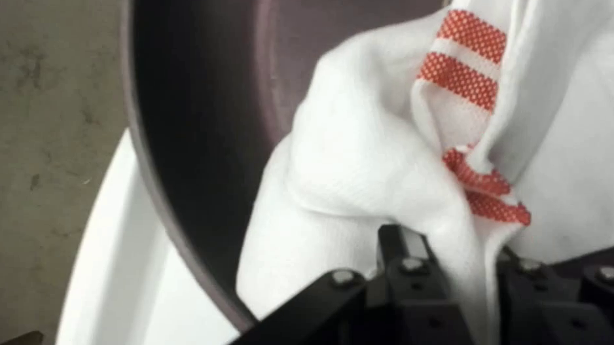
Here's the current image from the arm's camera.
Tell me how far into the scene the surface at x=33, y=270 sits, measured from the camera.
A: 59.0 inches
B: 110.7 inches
A
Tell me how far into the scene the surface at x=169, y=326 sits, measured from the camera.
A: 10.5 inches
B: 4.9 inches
A
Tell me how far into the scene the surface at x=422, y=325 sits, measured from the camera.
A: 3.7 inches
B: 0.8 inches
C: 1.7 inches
A
